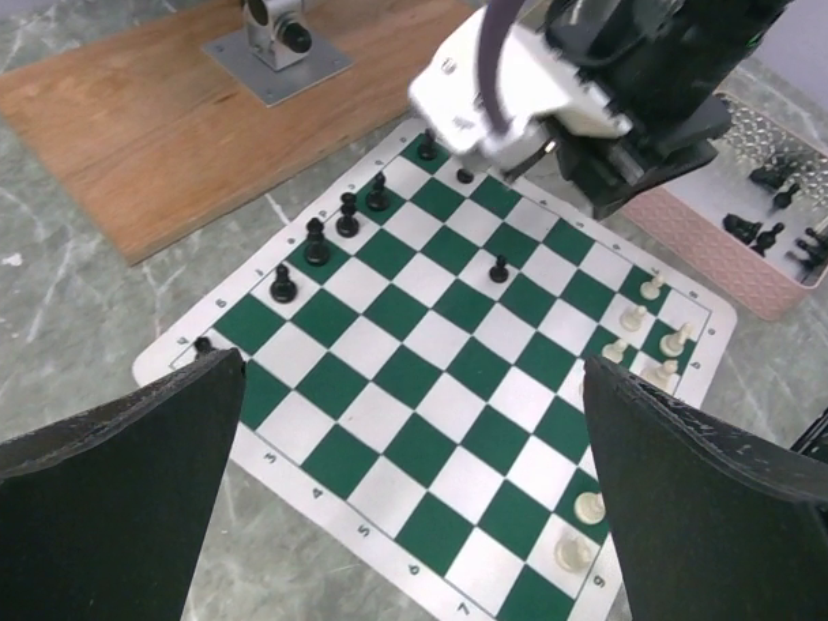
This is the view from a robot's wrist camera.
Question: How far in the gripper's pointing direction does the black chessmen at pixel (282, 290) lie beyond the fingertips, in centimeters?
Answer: About 18.7 centimeters

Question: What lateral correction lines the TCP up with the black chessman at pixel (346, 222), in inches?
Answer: Left by 2.6 inches

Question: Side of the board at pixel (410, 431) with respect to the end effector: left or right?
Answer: Left

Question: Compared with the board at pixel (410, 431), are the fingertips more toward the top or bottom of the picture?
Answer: Top

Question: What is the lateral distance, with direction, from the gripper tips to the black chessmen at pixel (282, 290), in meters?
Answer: Left by 0.105 meters

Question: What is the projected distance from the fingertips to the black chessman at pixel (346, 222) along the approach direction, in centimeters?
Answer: About 25.5 centimeters

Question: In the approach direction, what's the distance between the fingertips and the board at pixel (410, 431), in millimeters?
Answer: About 98 millimeters

